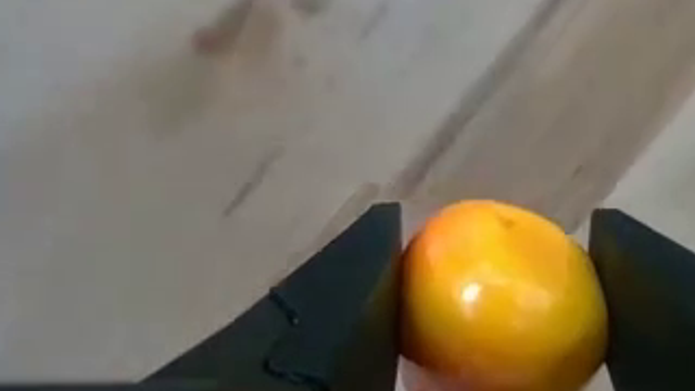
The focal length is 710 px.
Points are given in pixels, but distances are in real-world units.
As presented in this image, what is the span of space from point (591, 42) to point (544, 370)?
0.092 m

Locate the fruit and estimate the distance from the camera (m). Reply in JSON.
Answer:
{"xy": [502, 311], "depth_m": 0.086}

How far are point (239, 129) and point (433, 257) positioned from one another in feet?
0.211

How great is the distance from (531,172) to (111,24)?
0.300 ft

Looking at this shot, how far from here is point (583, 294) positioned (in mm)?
90

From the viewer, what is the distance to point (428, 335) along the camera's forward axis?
89 mm

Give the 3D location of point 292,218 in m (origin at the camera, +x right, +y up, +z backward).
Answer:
(-0.011, -0.004, -0.147)

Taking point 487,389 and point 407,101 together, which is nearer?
point 487,389

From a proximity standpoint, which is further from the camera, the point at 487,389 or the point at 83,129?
the point at 83,129

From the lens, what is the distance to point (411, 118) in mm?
148

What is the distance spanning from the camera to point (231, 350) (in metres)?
0.068

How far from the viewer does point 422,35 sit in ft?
0.480

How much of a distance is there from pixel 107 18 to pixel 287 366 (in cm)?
9.6

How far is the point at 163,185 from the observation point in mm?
142

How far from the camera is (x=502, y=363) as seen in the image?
0.087 meters

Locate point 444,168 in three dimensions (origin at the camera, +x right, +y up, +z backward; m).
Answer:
(0.021, 0.006, -0.151)

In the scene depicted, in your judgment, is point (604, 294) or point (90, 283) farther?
point (90, 283)

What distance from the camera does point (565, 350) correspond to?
87 mm
